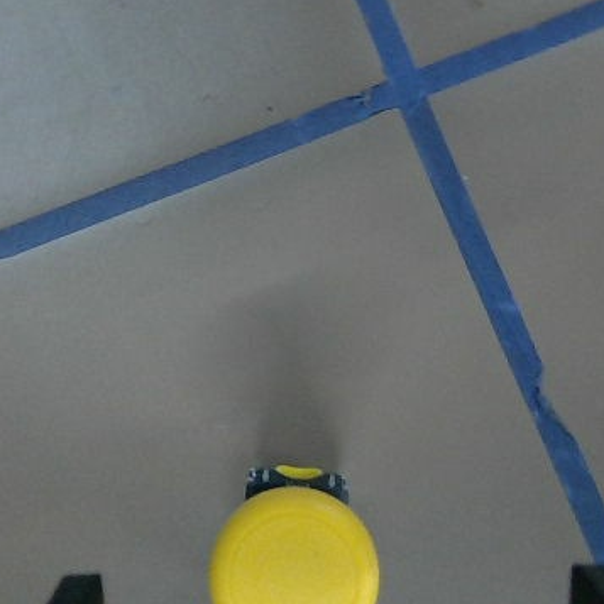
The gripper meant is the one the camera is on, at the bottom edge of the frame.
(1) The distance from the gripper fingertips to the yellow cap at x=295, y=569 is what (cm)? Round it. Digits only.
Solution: 2
